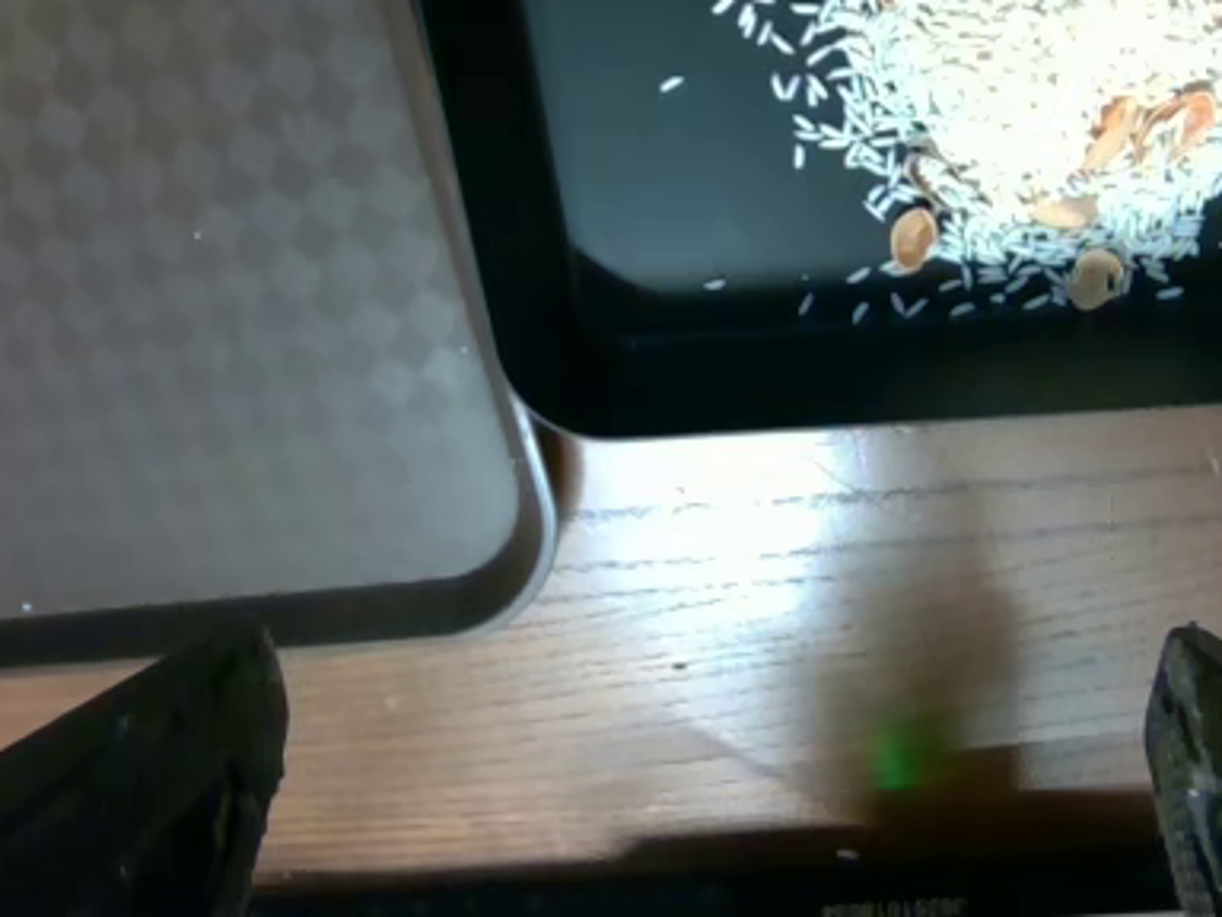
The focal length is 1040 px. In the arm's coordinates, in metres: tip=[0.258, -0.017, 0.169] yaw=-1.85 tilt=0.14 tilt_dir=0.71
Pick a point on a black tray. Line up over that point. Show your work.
Black tray: at (638, 199)
Where the gripper would land: (788, 231)
Gap right in the picture ≈ -0.040 m
Gap up in the picture ≈ 0.007 m
Picture right, in the arm's axes = (cos(yaw), sin(yaw)) = (cos(-1.85), sin(-1.85)) = (-0.276, -0.961)
Picture up, in the arm's axes = (-sin(yaw), cos(yaw)) = (0.961, -0.276)
Move = gap right × picture right + gap up × picture up = -0.040 × (-0.276, -0.961) + 0.007 × (0.961, -0.276) = (0.018, 0.037) m
New position = tip + move = (0.258, -0.017) + (0.018, 0.037) = (0.276, 0.020) m
Length of the move = √(0.018² + 0.037²) = 0.041 m
Lined up to begin with (within 0.02 m)? 0.041 ≥ 0.02, so no
